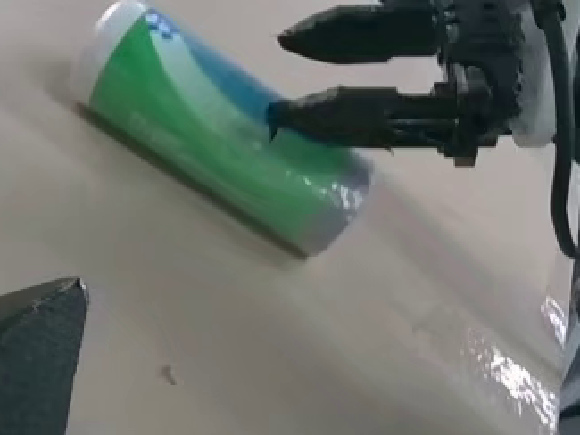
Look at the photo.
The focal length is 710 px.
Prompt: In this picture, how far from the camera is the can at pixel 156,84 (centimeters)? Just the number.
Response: 30.5

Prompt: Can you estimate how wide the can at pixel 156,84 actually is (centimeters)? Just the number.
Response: 5.5

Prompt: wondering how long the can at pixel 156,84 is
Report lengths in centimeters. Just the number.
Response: 14.0

